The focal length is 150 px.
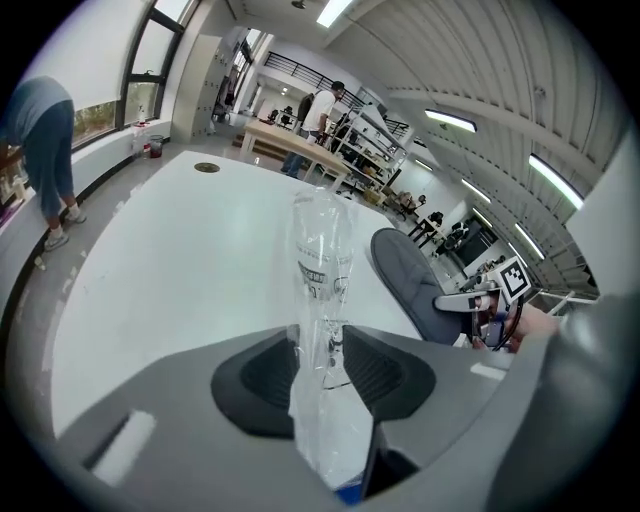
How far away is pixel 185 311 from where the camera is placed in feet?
0.345

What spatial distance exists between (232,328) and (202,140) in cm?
366.5

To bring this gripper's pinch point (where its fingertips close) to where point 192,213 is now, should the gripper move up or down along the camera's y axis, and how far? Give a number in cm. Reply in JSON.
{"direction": "up", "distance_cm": 11.0}

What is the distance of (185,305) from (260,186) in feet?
0.944

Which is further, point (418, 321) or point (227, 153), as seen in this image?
point (227, 153)

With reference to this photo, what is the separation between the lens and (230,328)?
0.390 ft

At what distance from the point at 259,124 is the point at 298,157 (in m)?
1.196

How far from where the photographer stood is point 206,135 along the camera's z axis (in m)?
2.280

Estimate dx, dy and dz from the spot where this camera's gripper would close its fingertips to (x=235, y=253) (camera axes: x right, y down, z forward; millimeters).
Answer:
(-110, -53, 64)

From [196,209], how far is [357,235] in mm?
345

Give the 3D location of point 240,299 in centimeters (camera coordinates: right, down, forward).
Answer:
(-7.9, 4.8, 14.2)

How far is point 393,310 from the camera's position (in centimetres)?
25.1

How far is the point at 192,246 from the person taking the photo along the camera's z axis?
14.8 cm

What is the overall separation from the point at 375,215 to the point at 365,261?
35.7 cm

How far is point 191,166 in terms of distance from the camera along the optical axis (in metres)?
0.244

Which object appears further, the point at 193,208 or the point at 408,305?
the point at 408,305

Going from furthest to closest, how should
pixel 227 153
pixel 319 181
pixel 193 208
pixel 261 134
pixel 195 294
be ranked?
pixel 319 181, pixel 227 153, pixel 261 134, pixel 193 208, pixel 195 294

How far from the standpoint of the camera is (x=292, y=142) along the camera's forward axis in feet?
3.570

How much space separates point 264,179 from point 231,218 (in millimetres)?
193

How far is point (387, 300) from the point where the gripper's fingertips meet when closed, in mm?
200

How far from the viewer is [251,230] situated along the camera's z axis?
21.4 centimetres

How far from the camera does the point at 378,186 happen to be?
4251 mm

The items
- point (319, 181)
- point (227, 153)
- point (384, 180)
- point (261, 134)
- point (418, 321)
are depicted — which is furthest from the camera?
point (384, 180)

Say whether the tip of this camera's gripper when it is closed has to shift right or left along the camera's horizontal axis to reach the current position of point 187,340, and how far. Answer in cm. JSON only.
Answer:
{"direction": "left", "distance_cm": 11.6}

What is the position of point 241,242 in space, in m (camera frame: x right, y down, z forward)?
(-0.102, -0.014, 0.190)

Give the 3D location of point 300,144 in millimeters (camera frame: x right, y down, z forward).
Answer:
(-148, -960, 1159)

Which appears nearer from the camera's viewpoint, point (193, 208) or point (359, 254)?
point (193, 208)
